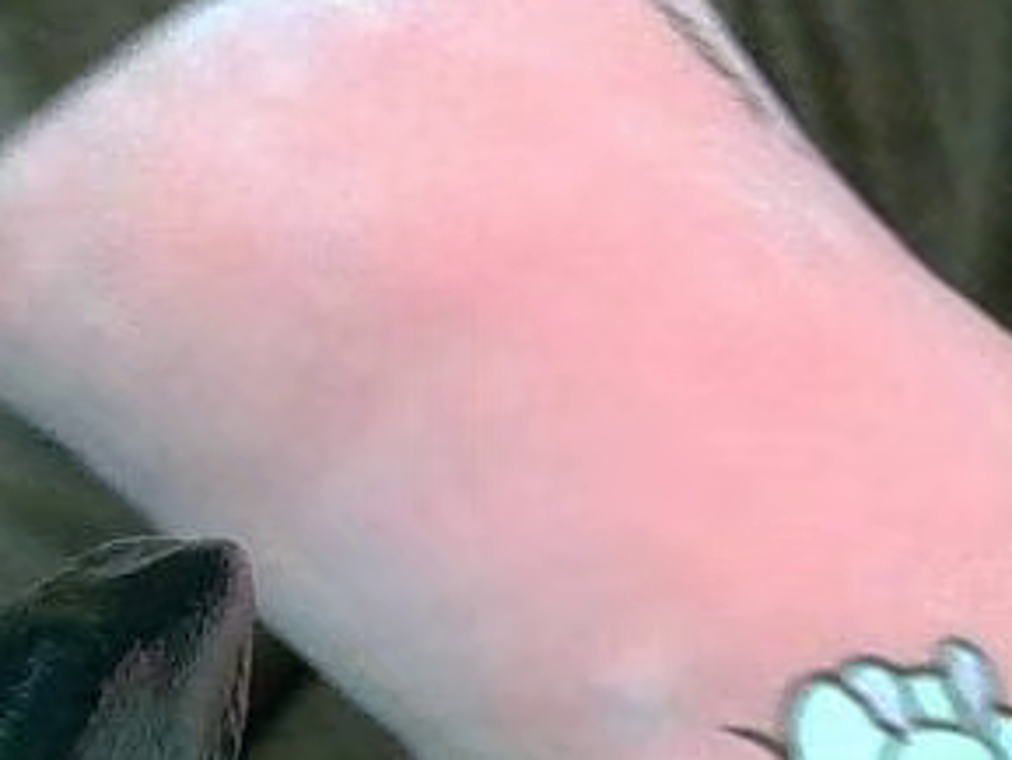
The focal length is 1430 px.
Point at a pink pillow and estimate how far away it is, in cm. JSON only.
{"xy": [435, 274], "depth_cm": 38.8}
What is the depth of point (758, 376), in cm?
39.7
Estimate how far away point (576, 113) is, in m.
0.412
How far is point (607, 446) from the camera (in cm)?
38.2
